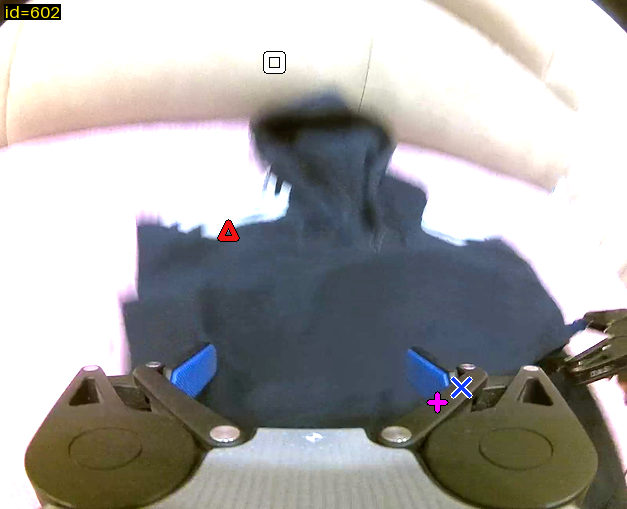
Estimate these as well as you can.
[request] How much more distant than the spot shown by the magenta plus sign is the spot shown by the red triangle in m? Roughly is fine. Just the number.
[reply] 0.16
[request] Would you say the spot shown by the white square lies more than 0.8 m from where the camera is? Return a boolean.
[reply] False
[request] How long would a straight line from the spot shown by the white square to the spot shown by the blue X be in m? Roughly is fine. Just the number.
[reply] 0.45
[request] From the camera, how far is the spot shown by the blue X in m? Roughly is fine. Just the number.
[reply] 0.08
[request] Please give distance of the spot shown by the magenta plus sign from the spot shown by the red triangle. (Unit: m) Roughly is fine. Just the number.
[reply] 0.20
